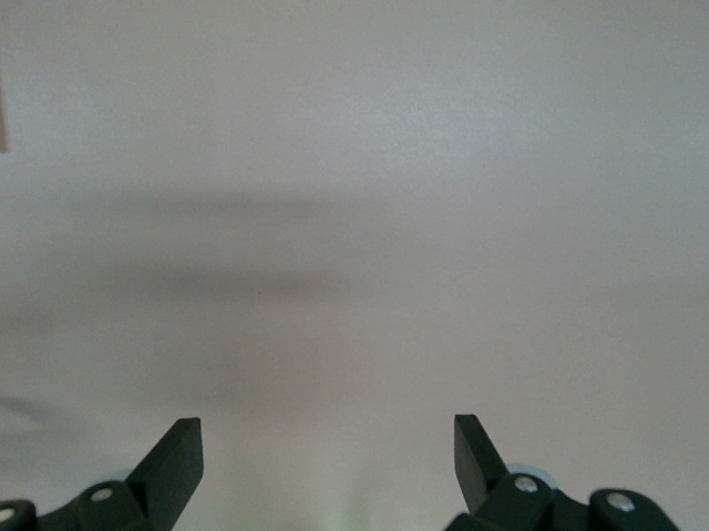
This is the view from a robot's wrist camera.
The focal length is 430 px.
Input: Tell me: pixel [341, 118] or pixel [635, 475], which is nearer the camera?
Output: pixel [341, 118]
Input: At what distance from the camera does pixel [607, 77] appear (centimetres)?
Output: 49.5
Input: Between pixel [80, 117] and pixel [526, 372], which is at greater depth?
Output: pixel [526, 372]
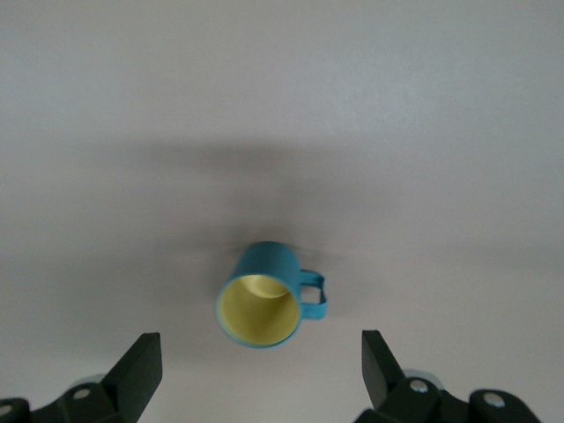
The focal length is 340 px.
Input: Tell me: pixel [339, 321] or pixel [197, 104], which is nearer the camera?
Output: pixel [197, 104]
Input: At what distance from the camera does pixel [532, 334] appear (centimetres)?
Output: 40.9
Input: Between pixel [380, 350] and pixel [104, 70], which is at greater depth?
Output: pixel [104, 70]
